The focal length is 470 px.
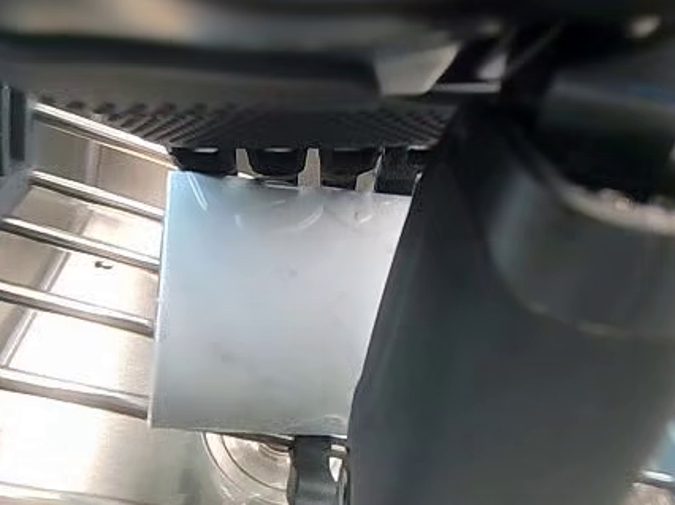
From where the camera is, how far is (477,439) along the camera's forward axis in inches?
1.98

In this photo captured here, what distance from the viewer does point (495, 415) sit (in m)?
0.048

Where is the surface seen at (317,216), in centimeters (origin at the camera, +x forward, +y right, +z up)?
(10.8, -0.5, 0.8)

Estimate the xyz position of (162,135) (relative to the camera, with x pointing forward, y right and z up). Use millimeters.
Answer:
(72, -27, 18)

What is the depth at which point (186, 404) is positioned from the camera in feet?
0.341

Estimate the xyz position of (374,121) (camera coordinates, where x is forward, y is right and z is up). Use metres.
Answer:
(0.062, 0.005, 0.016)

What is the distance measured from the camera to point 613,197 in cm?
4.2

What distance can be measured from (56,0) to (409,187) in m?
0.082

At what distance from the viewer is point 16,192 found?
0.193m

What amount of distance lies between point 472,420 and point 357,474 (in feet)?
0.092

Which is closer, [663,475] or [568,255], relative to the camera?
[568,255]

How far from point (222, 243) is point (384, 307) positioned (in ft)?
0.158

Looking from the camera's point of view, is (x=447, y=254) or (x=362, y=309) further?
(x=362, y=309)

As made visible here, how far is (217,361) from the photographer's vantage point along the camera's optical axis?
0.103m

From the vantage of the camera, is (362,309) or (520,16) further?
(362,309)

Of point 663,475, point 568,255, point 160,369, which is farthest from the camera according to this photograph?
point 663,475

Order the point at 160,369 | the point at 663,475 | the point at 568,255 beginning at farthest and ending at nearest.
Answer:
the point at 663,475
the point at 160,369
the point at 568,255

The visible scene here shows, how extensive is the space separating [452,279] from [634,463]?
2.7cm

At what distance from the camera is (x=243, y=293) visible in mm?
103

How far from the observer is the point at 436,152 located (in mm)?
60

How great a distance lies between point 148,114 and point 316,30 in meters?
0.030

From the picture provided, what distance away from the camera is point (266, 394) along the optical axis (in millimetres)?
109
